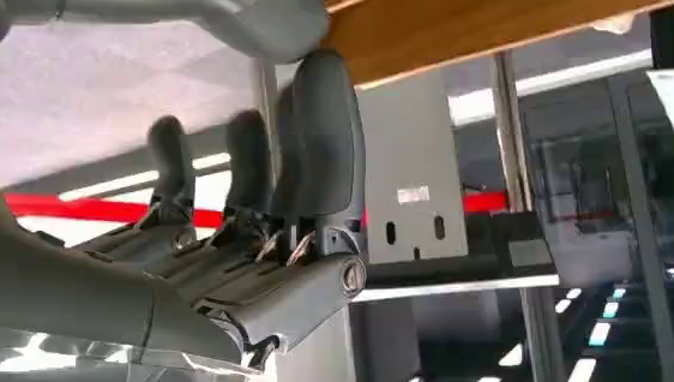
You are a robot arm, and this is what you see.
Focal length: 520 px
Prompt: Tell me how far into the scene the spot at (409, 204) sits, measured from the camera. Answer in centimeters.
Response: 110 centimeters

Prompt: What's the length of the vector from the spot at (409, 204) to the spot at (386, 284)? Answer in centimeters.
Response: 17 centimeters

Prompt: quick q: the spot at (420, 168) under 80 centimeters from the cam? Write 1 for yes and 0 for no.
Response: 0

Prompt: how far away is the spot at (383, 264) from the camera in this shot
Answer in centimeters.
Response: 109 centimeters

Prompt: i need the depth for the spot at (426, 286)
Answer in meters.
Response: 1.04 meters

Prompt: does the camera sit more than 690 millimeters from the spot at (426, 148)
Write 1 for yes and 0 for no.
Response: 1

